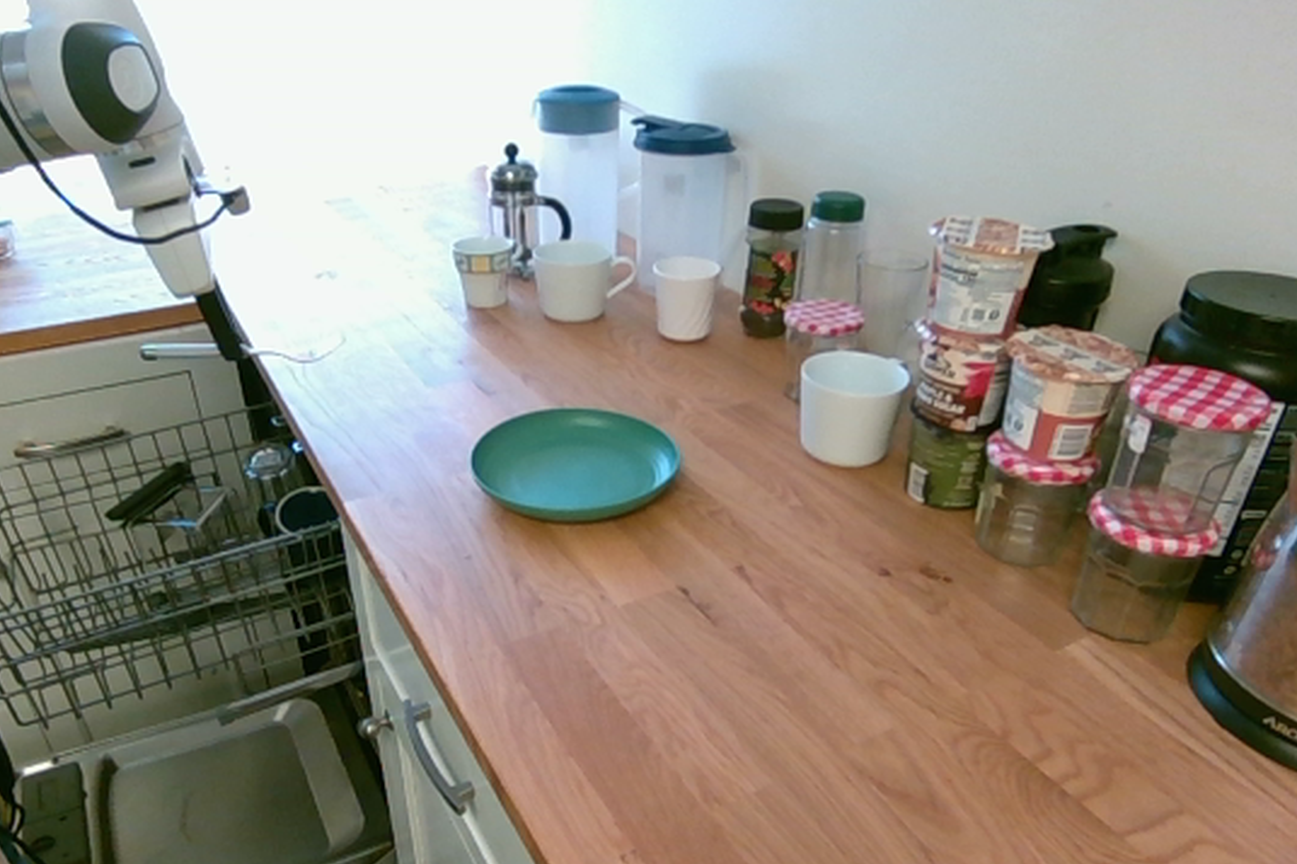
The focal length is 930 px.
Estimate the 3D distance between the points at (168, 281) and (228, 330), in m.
0.124
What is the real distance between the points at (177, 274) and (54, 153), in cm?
12.5
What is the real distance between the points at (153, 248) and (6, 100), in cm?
14.5
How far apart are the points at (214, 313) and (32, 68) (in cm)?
27.0
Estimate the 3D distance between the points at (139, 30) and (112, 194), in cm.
13.8
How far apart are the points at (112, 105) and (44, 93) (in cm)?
4.4
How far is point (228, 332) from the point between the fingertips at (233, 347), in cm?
2.5
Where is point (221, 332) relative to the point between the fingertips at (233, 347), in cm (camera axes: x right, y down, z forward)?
-0.2, -1.0, -2.5
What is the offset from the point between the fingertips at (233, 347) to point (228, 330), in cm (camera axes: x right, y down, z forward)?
0.5, -1.3, -2.4
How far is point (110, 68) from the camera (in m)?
0.704
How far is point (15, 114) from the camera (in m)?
0.695
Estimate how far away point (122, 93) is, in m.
0.716
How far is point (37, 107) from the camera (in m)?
0.691
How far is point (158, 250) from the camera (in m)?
0.798
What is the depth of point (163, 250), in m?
0.799
